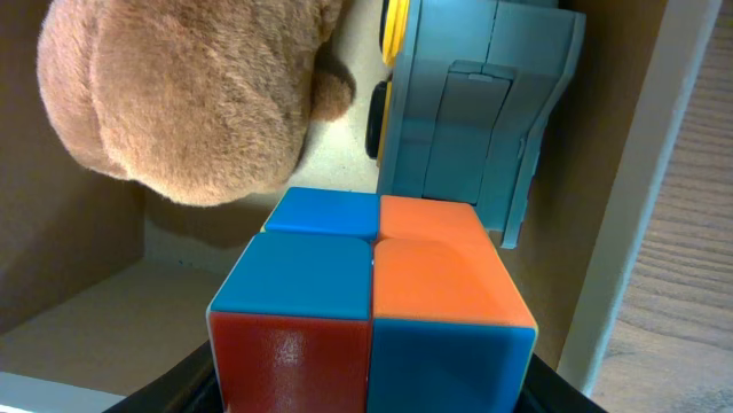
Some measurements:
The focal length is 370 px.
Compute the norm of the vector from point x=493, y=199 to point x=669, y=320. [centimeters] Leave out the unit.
15.1
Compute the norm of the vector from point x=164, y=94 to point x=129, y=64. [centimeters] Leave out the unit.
1.1
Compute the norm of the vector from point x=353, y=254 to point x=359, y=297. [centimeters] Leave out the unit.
1.3
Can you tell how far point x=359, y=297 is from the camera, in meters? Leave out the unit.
0.061
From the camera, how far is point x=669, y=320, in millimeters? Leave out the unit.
188
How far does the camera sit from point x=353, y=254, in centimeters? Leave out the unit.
7.2
